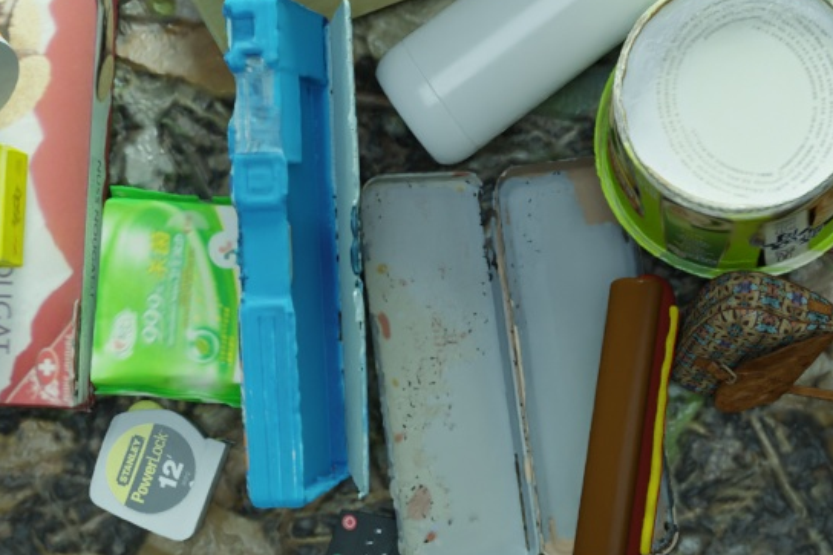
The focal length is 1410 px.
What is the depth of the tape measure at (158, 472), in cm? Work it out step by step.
Edge pixels: (99, 448), (211, 493)
Actual span ≈ 6.4 cm
Apparent span = √((211 - 99)² + (493 - 448)²) = 121 px
Depth = focal length × actual span / apparent span = 1410 × 6.4 / 121 = 74.6 cm
